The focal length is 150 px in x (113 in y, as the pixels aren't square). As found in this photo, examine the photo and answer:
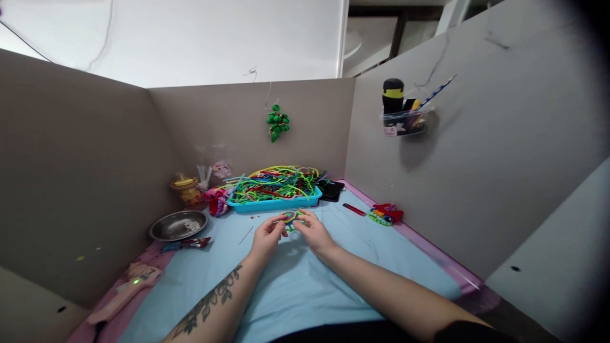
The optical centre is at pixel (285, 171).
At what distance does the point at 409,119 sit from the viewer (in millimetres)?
333

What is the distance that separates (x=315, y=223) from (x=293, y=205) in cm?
20.7

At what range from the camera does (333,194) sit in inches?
25.81

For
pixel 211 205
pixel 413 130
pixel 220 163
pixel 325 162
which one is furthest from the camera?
pixel 325 162

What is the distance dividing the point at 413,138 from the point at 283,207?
48.9 centimetres

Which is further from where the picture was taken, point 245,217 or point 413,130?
point 245,217

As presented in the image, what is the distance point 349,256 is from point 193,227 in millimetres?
493

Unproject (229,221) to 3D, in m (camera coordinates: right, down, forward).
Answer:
(-0.203, 0.238, 0.542)

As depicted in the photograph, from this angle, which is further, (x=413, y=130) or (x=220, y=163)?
(x=220, y=163)

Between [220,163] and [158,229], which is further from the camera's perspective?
[220,163]

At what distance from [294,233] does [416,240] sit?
0.337 m

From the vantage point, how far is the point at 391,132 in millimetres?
362

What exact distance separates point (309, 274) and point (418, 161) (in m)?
0.452

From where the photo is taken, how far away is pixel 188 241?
0.425m

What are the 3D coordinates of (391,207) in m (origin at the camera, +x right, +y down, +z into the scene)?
(0.348, 0.156, 0.494)

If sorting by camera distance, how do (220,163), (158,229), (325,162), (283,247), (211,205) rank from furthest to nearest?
(325,162)
(220,163)
(211,205)
(158,229)
(283,247)

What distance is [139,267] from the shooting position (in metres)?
0.359

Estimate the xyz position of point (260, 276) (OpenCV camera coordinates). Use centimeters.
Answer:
(-5.2, 29.2, 31.4)

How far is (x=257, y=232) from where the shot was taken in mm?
355

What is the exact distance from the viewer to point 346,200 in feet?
2.063

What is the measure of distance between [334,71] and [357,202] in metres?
2.069

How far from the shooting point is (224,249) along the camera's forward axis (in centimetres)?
41.6

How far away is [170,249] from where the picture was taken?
16.82 inches
